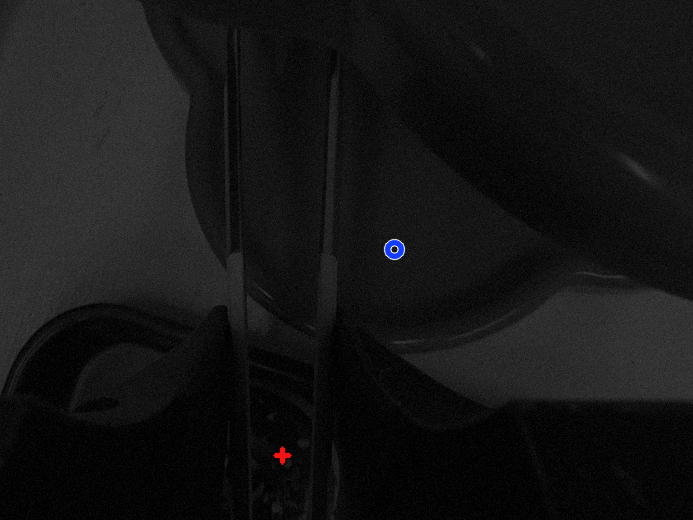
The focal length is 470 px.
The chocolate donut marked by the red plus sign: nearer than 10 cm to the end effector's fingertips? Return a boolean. true
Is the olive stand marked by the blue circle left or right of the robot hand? right
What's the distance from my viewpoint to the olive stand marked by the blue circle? 18.4 cm
